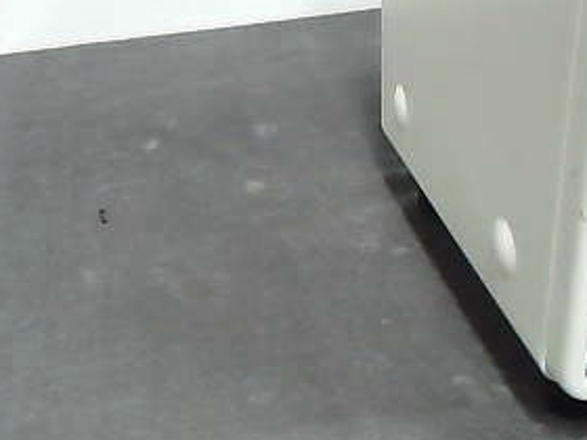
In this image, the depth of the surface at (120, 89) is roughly 24 in.
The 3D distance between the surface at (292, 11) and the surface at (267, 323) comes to 16 in.
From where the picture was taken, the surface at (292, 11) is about 29 in away.
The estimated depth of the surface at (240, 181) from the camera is 19 in.
